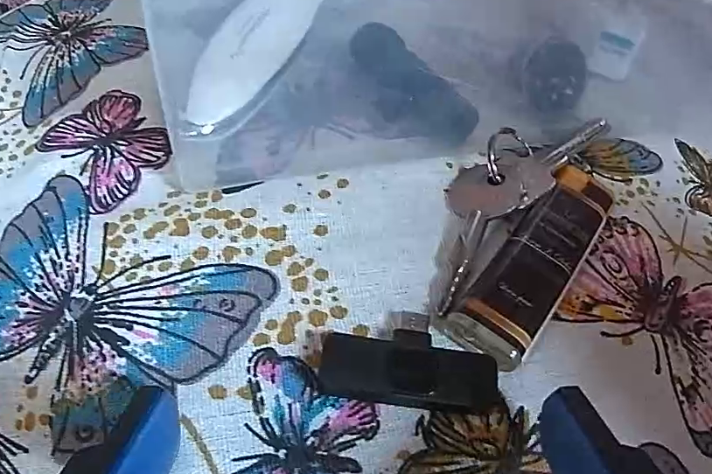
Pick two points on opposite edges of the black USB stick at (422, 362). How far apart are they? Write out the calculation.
True span ~ 4.3 cm
Edges: (323, 349), (497, 372)
Apparent span = sqrt((497 - 323)**2 + (372 - 349)**2) = 176 px
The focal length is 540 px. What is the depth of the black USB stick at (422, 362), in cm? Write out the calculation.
Distance from the camera = focal length * true span / apparent span = 540 * 4.3 / 176 = 13.2 cm
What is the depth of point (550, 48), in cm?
14.9
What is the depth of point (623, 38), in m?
0.15
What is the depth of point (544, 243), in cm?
14.8
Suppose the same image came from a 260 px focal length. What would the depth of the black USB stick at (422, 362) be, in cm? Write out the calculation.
Distance from the camera = focal length * true span / apparent span = 260 * 4.3 / 176 = 6.4 cm
